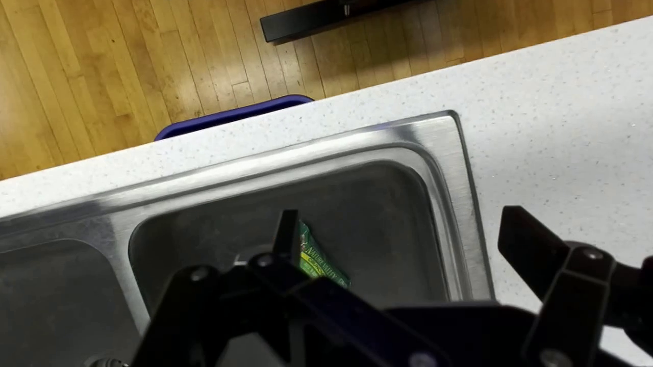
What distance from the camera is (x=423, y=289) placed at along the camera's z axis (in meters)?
0.573

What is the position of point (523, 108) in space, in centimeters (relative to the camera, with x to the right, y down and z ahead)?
(20.3, -7.4, 39.0)

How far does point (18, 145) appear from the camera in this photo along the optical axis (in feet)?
4.201

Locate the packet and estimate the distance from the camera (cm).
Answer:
(318, 258), 54.2 cm

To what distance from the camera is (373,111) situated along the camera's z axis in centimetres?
39.4

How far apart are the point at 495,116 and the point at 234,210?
0.370 meters

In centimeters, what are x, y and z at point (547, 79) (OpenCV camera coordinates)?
(22.4, -10.3, 38.3)

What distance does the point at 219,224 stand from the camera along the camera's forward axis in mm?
556

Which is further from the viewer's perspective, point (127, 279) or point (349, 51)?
point (349, 51)

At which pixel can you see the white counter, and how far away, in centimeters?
(561,128), 39.4 centimeters

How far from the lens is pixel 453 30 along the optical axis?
118.2 cm

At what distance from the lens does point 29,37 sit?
1.206m

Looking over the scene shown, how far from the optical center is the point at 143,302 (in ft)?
1.474

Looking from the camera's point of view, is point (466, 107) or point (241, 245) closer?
point (466, 107)

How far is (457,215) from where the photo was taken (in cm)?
41.3

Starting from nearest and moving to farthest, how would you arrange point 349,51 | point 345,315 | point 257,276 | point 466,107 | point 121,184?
point 345,315 → point 257,276 → point 466,107 → point 121,184 → point 349,51

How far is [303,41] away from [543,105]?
3.079 feet

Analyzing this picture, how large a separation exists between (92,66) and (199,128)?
0.738m

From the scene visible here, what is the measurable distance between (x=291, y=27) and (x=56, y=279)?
2.858ft
